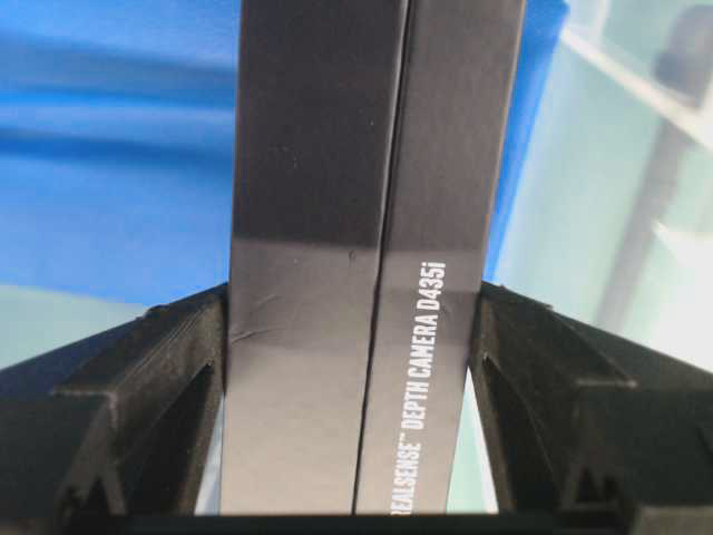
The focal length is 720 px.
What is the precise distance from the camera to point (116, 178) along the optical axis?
29.4 centimetres

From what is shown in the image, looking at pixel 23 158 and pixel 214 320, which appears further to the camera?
pixel 23 158

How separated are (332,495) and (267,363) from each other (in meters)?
0.031

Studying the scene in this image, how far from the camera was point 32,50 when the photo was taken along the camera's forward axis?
274 mm

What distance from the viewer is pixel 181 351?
0.406 ft

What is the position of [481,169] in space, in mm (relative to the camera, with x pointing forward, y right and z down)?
(131, 23, -19)

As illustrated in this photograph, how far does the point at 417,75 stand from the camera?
0.126m

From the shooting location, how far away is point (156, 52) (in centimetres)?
27.0

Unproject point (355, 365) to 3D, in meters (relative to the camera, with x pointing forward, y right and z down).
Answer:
(0.141, 0.001, 0.017)

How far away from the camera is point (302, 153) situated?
0.424 ft

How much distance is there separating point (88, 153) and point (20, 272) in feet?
0.220

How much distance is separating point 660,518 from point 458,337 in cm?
6.4

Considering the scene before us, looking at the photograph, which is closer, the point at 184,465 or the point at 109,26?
the point at 184,465

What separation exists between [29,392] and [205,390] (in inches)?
1.87

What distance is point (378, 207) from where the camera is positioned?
0.435 feet

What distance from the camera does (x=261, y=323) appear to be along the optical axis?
138 mm

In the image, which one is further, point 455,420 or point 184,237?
point 184,237
